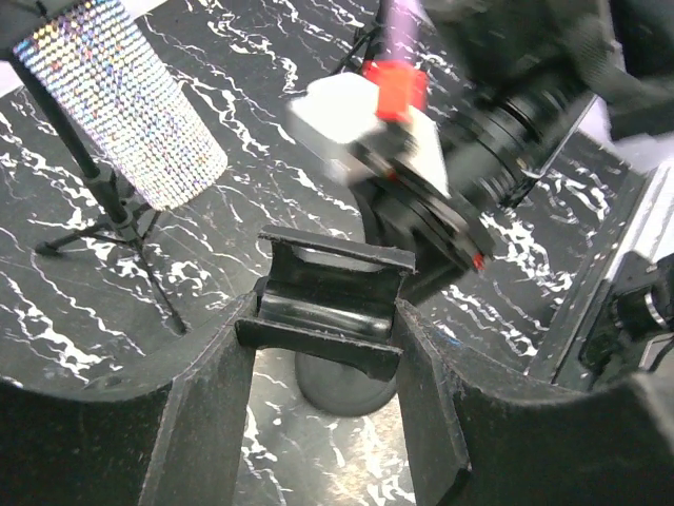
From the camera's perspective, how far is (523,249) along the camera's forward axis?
0.553 m

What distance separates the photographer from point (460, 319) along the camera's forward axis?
49.8cm

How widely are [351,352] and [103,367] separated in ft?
1.240

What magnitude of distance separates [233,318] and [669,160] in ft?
2.616

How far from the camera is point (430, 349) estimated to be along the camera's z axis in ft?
0.316

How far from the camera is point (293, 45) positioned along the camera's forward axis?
0.615m

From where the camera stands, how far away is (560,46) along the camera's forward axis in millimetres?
194

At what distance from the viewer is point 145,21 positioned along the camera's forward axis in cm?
58.4

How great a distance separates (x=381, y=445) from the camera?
16.89 inches

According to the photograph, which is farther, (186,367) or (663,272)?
(663,272)

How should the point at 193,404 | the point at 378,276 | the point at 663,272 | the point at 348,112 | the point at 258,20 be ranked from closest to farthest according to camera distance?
the point at 193,404, the point at 378,276, the point at 348,112, the point at 663,272, the point at 258,20

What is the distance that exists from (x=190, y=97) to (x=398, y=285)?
516 mm

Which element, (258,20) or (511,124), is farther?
(258,20)

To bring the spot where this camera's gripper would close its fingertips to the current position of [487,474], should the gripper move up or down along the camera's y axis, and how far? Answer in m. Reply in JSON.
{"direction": "down", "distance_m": 0.016}

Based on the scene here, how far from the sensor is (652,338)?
1.698 feet

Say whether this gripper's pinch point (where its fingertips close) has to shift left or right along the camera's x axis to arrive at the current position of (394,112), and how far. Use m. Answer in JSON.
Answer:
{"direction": "right", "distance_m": 0.028}

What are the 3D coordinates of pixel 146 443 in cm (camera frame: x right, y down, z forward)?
(-2.7, 2.7, 6.0)

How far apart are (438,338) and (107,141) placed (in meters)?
0.134

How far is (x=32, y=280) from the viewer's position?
42.8 centimetres

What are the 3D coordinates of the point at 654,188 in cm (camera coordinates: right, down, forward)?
(51.2, -10.7, 64.1)

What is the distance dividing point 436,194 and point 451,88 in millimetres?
515

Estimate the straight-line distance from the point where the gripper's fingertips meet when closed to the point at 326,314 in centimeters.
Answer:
1.4

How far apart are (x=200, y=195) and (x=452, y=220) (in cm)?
36.9

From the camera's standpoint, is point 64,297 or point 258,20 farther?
point 258,20

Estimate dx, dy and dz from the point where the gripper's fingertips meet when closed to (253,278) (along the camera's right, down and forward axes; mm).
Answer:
(-85, 7, 322)

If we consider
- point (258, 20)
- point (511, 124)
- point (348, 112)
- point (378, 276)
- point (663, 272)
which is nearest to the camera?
point (378, 276)

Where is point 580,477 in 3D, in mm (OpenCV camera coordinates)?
(28, 24, 45)
